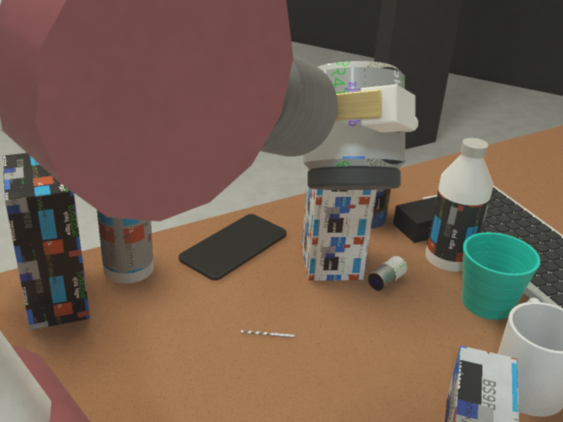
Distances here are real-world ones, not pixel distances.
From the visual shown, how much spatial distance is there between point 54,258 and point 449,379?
0.435 metres

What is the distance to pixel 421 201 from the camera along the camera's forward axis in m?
0.950

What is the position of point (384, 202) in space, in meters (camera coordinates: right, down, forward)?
(0.143, -0.012, 0.927)

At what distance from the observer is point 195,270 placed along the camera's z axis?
2.729 feet

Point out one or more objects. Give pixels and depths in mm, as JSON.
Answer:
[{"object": "cup", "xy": [492, 285], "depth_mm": 752}, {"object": "box", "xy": [45, 243], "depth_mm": 678}, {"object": "mug", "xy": [541, 364], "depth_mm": 630}]

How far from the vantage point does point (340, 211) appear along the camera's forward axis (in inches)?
30.71

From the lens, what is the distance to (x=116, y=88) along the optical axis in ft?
0.729

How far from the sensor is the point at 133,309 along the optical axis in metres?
0.766

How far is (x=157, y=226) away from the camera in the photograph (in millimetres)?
2450

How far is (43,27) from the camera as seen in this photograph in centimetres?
20.1

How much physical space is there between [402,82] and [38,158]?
348 mm

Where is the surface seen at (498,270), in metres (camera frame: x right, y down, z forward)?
(0.266, 0.073, 0.820)

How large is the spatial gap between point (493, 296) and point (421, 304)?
3.33 inches

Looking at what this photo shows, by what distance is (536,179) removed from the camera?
1.096 meters

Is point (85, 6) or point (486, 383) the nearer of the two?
point (85, 6)

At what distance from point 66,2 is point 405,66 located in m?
2.785

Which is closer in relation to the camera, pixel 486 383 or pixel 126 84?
pixel 126 84

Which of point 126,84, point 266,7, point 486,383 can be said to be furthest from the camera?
point 486,383
